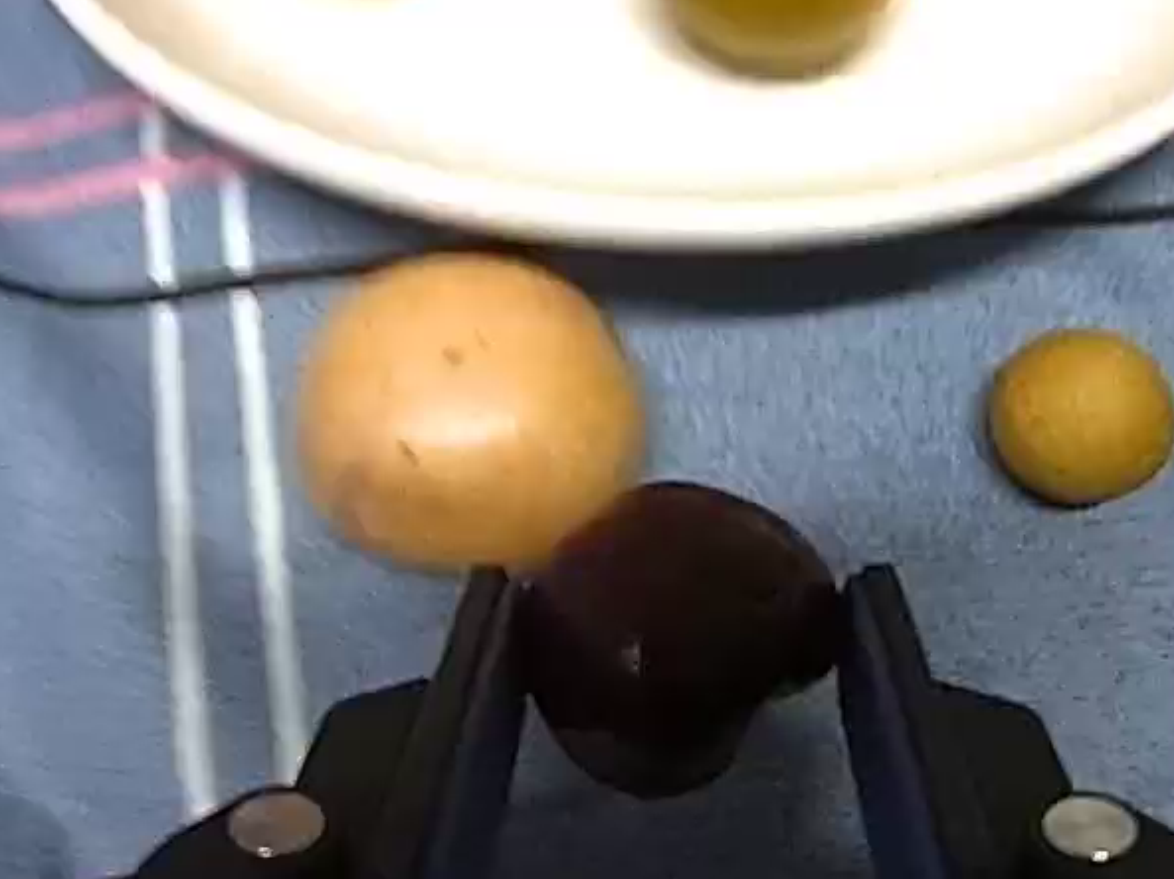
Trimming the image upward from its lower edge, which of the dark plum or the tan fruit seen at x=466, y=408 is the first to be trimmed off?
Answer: the dark plum
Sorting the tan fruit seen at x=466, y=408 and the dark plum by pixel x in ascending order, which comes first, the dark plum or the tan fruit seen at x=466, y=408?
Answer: the tan fruit
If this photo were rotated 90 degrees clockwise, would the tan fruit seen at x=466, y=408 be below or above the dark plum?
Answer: above
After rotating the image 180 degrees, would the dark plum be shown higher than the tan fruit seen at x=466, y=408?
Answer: yes
